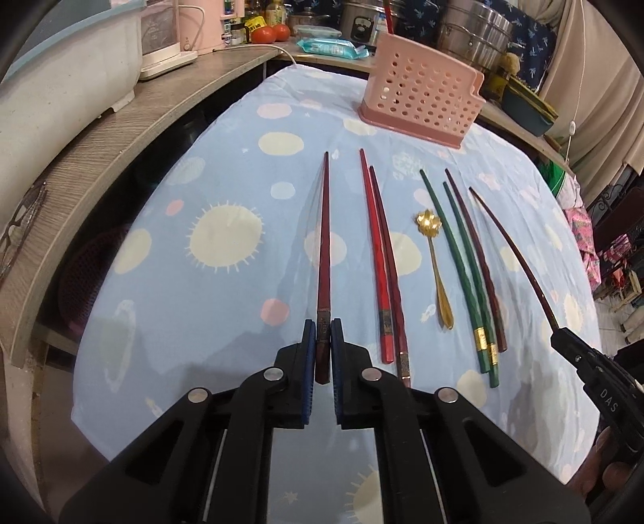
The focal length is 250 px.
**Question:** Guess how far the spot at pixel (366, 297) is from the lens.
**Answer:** Maybe 7.2 inches.

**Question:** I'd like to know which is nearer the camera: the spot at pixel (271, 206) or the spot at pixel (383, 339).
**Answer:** That's the spot at pixel (383, 339).

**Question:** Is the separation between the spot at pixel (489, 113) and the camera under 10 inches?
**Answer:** Nope.

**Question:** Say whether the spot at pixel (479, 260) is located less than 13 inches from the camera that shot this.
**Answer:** Yep.

